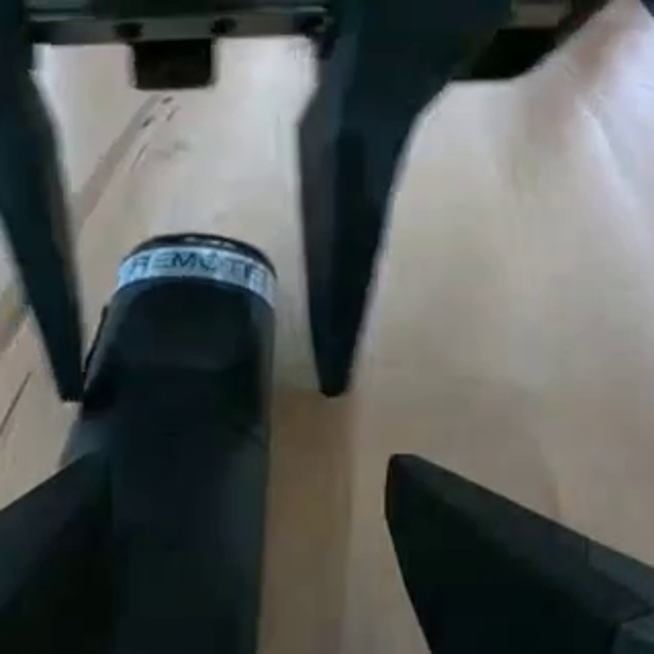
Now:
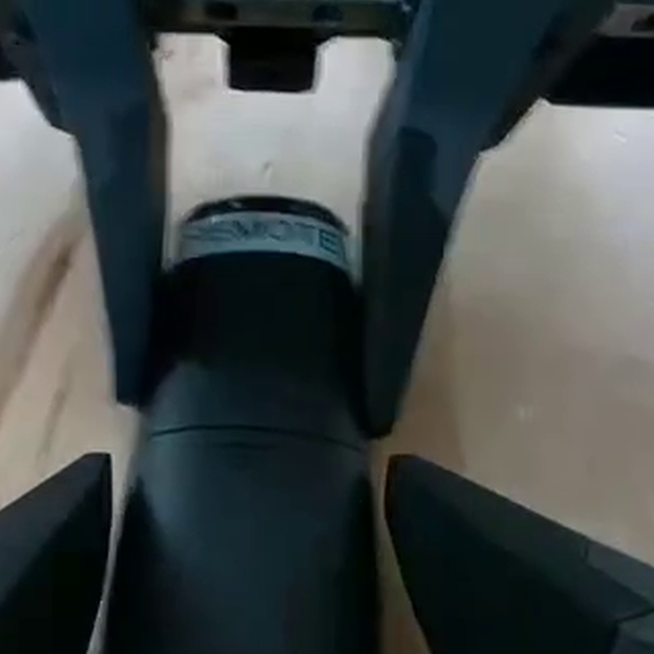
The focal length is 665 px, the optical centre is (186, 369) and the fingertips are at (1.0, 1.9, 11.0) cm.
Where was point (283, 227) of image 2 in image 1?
[214, 259]
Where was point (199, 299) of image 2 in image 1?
[141, 316]
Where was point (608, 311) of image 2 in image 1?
[495, 346]
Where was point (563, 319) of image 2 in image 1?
[456, 352]
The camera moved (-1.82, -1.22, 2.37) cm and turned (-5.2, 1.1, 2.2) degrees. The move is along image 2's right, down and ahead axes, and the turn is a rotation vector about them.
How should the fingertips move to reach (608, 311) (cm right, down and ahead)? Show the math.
In image 1: (495, 346)
Lens distortion: small
Corrected for the turn = (495, 346) rotated by (5.2, -1.1, -2.2) degrees = (480, 274)
Disparity in x = 480 - 608 = -128 px
Pixels from centre = 480 - 186 = 294 px
Depth = (focal length * move right - pixels from centre * move ahead) / disparity = (665 * (-1.82) - 294 * 2.37) / (-128) = (-1210.3 - 696.78) / (-128) = -1907.08 / (-128) = 14.9 cm
Right of the camera = (x - centre x) * depth / focal length = (608 - 186) * 14.9 / 665 = 9.5 cm
Down from the camera = (y - centre y) * depth / focal length = (311 - 369) * 14.9 / 665 = -1.3 cm
From the fingertips = (right, down, depth) - fingertips = (9.5, -1.3, 14.9) - (1.0, 1.9, 11.0) = (8.5, -3.2, 3.9) cm
Would closing now pinch that exact spot? no
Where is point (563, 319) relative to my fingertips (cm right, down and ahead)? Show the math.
In image 1: (456, 352)
Lens distortion: small
Corrected for the turn = (456, 352) rotated by (5.2, -1.1, -2.2) degrees = (441, 282)
Disparity in x = 441 - 563 = -122 px
Pixels from centre = 441 - 186 = 255 px
Depth = (focal length * move right - pixels from centre * move ahead) / disparity = (665 * (-1.82) - 255 * 2.37) / (-122) = (-1210.3 - 604.35) / (-122) = -1814.65 / (-122) = 14.9 cm
Right of the camera = (x - centre x) * depth / focal length = (563 - 186) * 14.9 / 665 = 8.4 cm
Down from the camera = (y - centre y) * depth / focal length = (319 - 369) * 14.9 / 665 = -1.1 cm
From the fingertips = (right, down, depth) - fingertips = (8.4, -1.1, 14.9) - (1.0, 1.9, 11.0) = (7.4, -3.0, 3.9) cm
Would closing now pinch that exact spot? no
